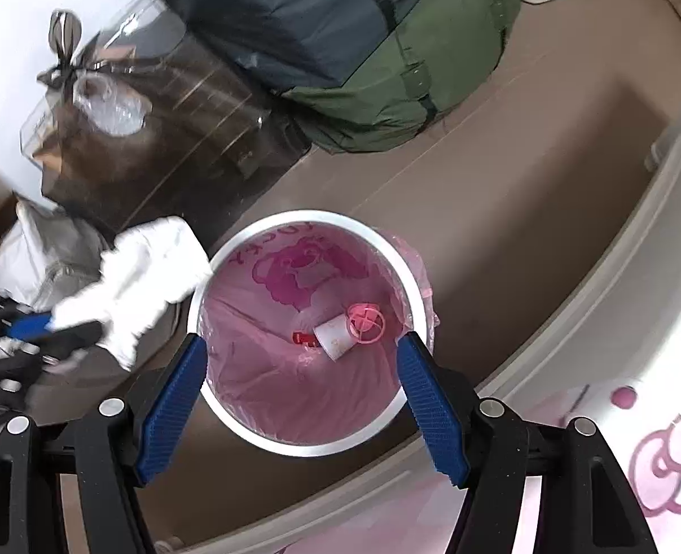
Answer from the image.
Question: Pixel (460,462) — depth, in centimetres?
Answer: It's roughly 6.9 centimetres from the lens.

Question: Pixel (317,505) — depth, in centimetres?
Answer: It's roughly 40.4 centimetres from the lens.

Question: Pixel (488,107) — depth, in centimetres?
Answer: It's roughly 62.0 centimetres from the lens.

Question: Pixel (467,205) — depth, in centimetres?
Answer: It's roughly 60.0 centimetres from the lens.

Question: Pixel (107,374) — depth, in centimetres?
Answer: It's roughly 48.1 centimetres from the lens.

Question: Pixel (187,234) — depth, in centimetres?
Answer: It's roughly 18.5 centimetres from the lens.

